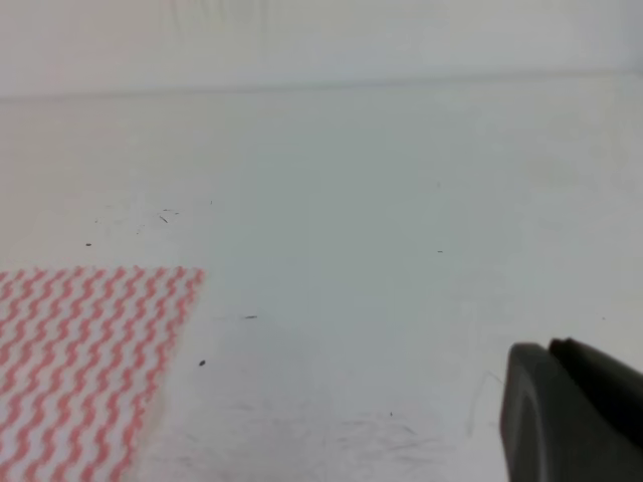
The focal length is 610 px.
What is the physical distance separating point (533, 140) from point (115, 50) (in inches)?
17.03

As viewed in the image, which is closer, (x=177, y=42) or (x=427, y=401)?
(x=427, y=401)

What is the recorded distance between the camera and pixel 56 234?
47.0 cm

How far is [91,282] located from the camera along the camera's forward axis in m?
0.417

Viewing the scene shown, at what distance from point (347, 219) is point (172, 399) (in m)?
0.202

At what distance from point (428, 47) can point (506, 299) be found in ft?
1.234

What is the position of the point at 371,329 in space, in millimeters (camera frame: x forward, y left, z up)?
(367, -36, -43)

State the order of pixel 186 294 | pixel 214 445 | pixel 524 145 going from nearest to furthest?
1. pixel 214 445
2. pixel 186 294
3. pixel 524 145

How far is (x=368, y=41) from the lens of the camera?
2.150ft

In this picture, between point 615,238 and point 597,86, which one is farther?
point 597,86

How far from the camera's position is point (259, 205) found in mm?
491

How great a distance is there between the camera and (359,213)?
474 millimetres

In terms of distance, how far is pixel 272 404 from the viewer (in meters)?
0.324

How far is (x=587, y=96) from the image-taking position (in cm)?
63.3

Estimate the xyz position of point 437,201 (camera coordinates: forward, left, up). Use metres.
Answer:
(0.483, -0.100, 0.045)

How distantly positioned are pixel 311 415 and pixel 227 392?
49 mm

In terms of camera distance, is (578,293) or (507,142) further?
(507,142)

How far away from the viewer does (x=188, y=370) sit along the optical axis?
0.347 metres

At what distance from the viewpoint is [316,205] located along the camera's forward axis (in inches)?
19.19

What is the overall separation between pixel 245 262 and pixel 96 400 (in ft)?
0.459

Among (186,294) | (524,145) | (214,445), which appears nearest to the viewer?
(214,445)

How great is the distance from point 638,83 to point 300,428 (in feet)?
1.845

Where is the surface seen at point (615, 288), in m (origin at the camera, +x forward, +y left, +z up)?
(0.388, -0.192, -0.019)
